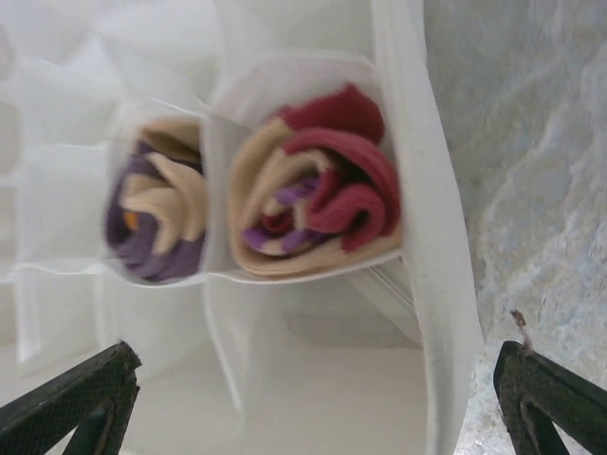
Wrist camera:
is the camera less than 20 centimetres away from the white organiser at [432, 284]

yes

Judging by depth only, is the surface at [511, 306] nearer to the viewer than the surface at [329, 164]?

no

what depth is the surface at [111, 160] at
I need it in centimeters.

It's 18.5 centimetres away.

So how far away from us is the beige sock at [318, 185] in this picture (centimeters)?

11.8 centimetres from the camera.

19 centimetres — is the surface at [336, 85] closer than that to the camera?

yes

From the camera, how far is the surface at [200, 207] (centimeters)?

The camera is 14.3 centimetres from the surface at [200, 207].

What's the distance to the surface at [322, 335] from the camera position (centimeters)?

The surface at [322, 335] sits about 22.4 centimetres away.

